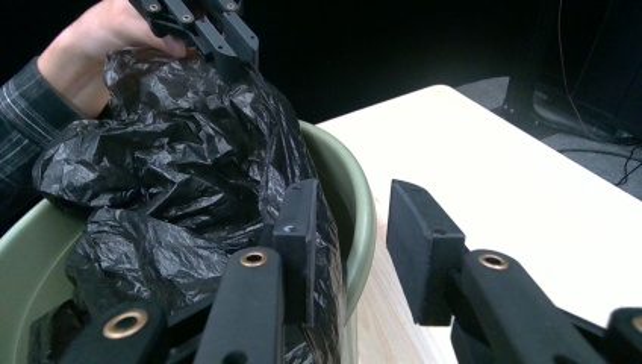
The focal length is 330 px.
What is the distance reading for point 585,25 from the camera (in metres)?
1.229

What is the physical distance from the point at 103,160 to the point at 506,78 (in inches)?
71.17

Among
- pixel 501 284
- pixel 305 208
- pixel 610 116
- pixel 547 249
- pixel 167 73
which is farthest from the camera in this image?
pixel 610 116

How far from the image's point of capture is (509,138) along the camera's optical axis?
485 millimetres

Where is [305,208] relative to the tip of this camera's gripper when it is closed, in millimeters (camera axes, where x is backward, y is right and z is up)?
(25, -13, 0)

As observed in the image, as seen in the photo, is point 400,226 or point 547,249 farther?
point 547,249

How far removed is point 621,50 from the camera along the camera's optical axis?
3.917 feet

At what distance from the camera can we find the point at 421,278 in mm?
79

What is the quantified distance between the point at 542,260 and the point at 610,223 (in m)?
0.094

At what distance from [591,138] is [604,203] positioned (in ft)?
4.413

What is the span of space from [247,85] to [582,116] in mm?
1681

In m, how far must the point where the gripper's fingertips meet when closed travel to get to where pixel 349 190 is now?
0.085

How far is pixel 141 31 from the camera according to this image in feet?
0.829

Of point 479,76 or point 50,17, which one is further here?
point 479,76

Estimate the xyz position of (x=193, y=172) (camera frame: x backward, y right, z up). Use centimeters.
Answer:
(-20.6, -8.0, 0.6)

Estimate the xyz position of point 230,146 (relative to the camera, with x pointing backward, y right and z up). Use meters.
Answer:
(-0.209, -0.057, 0.023)

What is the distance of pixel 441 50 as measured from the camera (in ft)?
4.340

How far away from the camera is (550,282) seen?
31.7 cm

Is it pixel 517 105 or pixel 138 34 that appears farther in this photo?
pixel 517 105

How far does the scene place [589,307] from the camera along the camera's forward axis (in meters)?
0.295

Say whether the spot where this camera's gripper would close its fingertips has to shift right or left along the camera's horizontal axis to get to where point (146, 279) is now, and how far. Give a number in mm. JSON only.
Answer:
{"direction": "left", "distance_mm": 95}

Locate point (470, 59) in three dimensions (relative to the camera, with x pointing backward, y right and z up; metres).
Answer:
(-1.400, 0.640, 0.521)

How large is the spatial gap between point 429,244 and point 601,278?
1.147 ft

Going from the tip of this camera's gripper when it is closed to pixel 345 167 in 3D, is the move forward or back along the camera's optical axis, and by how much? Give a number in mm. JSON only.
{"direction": "forward", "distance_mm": 82}

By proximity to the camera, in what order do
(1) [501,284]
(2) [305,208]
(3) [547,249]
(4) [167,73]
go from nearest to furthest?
1. (1) [501,284]
2. (2) [305,208]
3. (4) [167,73]
4. (3) [547,249]

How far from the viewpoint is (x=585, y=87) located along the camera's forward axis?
4.392 feet

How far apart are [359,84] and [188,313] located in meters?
1.303
